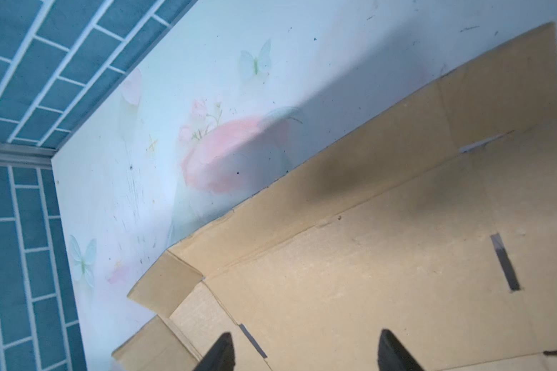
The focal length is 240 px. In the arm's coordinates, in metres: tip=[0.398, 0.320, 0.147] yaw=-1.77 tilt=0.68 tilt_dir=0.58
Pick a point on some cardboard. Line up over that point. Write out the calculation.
Cardboard: at (358, 250)
Going straight down, the gripper lands at: (360, 283)
Gap right in the image ≈ 0.001 m
Gap up in the image ≈ 0.023 m
Image right, in the arm's axes = (cos(yaw), sin(yaw)) = (cos(-1.77), sin(-1.77)) = (-0.198, -0.980)
Image up, in the arm's axes = (-sin(yaw), cos(yaw)) = (0.980, -0.198)
Move = gap right × image right + gap up × image up = 0.001 × (-0.198, -0.980) + 0.023 × (0.980, -0.198) = (0.022, -0.006) m
New position = tip + move = (0.398, 0.320) + (0.022, -0.006) = (0.420, 0.314) m
Length of the move = √(0.022² + (-0.006)²) = 0.023 m
Lined up before the move (within 0.02 m)? 0.023 ≥ 0.02, so no
